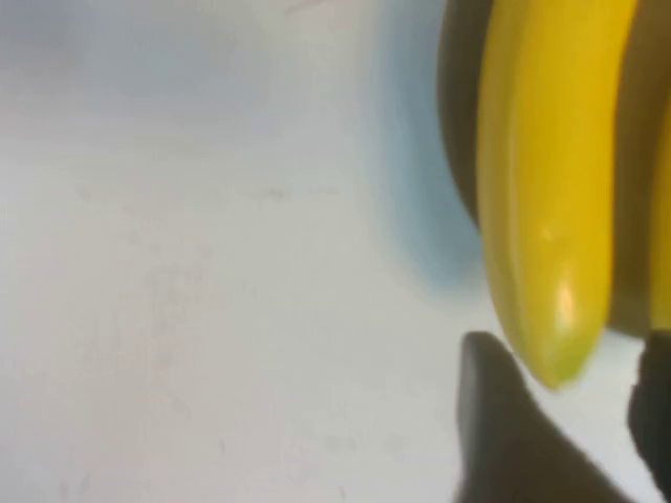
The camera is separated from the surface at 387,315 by 23.7 centimeters.
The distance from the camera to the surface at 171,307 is 24.5 centimeters.
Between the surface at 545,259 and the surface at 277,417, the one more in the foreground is the surface at 545,259.
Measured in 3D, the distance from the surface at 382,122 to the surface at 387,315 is 7.2 centimeters.
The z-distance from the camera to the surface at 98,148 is 22.9 centimeters.
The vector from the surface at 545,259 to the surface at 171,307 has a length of 14.0 centimeters.
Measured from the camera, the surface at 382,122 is 21.6 centimeters away.
